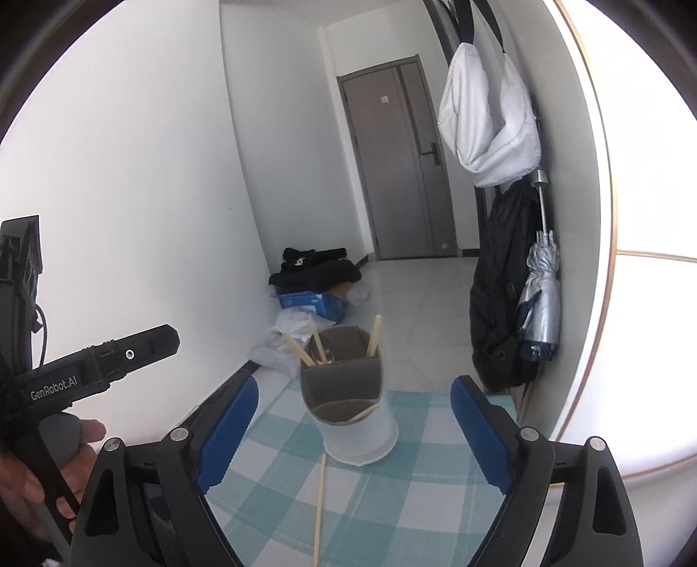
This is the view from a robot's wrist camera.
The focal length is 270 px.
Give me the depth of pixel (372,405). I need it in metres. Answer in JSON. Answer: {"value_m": 0.302}
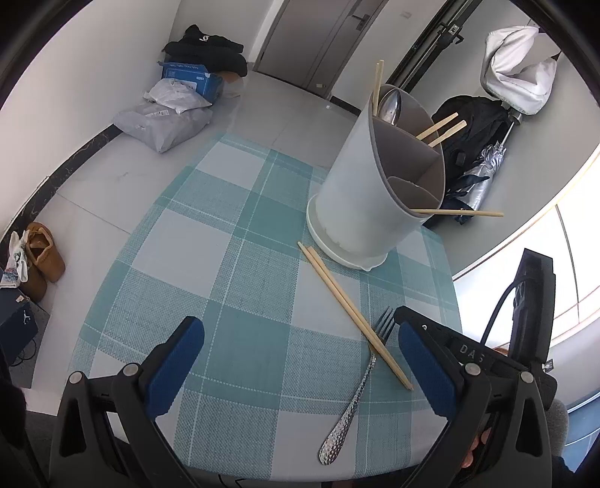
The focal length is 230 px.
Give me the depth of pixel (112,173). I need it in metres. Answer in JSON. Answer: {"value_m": 0.627}
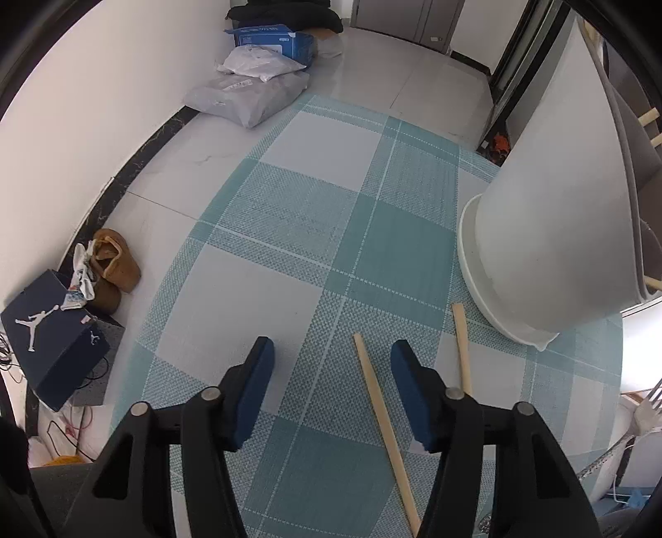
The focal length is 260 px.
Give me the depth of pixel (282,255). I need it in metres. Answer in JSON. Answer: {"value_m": 0.140}
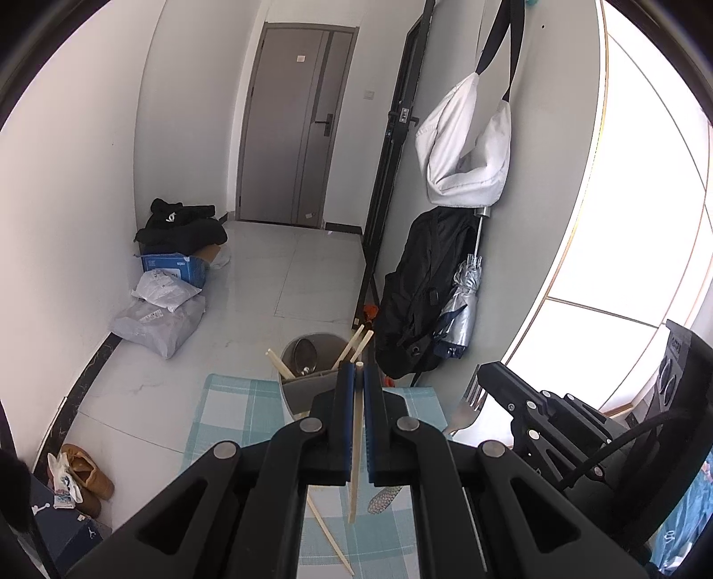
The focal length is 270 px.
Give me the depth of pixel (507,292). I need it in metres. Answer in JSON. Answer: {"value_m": 0.465}
